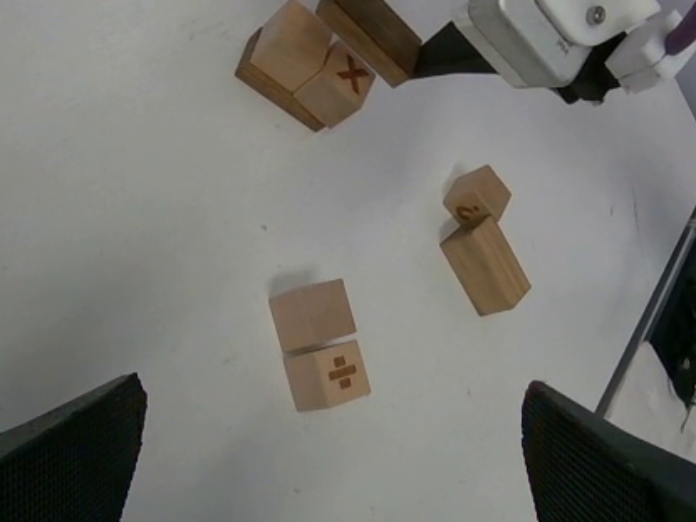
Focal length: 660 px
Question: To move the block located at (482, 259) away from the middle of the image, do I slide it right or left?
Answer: right

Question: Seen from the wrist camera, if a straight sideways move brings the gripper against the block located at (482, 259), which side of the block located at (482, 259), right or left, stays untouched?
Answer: right

